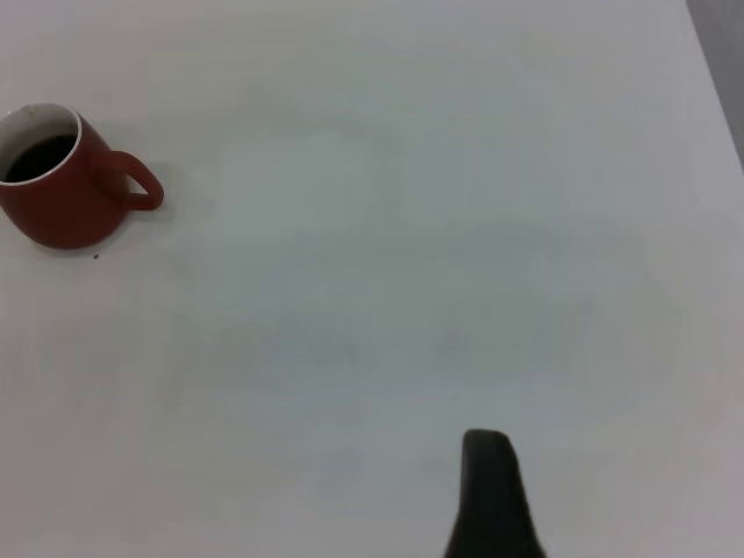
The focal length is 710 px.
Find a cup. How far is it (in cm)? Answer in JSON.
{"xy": [65, 193], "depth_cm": 53.3}
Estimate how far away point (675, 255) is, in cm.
55.6
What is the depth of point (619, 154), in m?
0.608
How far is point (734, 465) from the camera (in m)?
0.472
